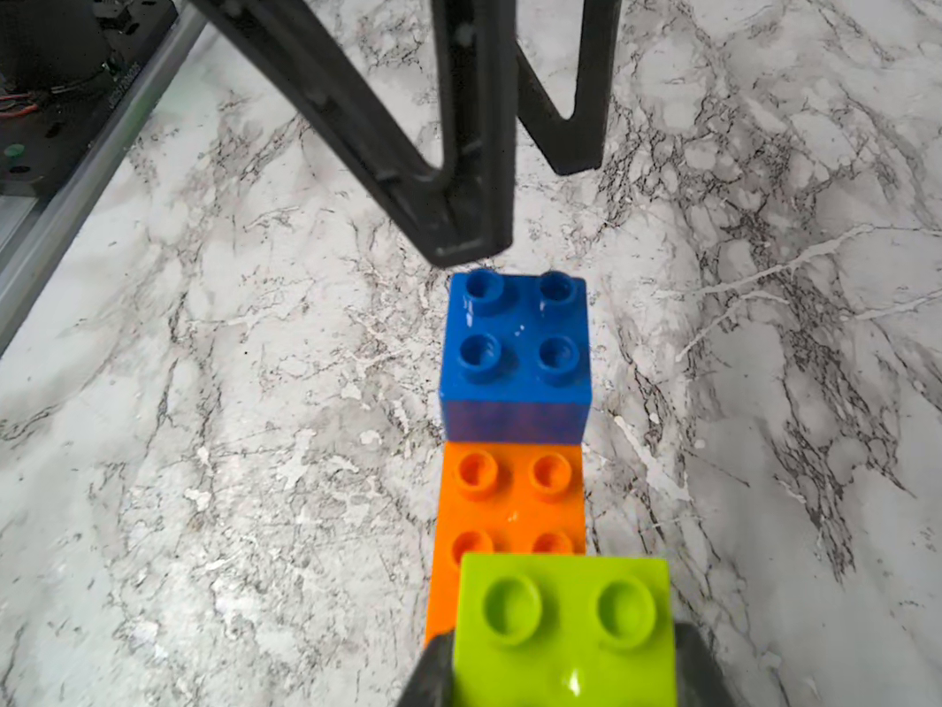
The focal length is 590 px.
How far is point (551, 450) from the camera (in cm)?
12.3
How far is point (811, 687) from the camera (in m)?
0.23
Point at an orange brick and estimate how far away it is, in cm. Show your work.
Position in the image: (509, 507)
Opposite edges: (436, 541), (585, 547)
Span in pixels = √((585 - 436)² + (547 - 541)²) = 149 px
Physical span ≈ 2.9 cm
Distance = focal length × physical span / span in pixels = 590 × 2.9 / 149 = 11.5 cm
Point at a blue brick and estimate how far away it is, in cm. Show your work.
Position in the image: (515, 348)
Opposite edges: (514, 441), (519, 275)
Span in pixels = √((519 - 514)² + (441 - 275)²) = 166 px
Physical span ≈ 3.3 cm
Distance = focal length × physical span / span in pixels = 590 × 3.3 / 166 = 11.7 cm
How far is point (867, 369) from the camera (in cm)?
31.5
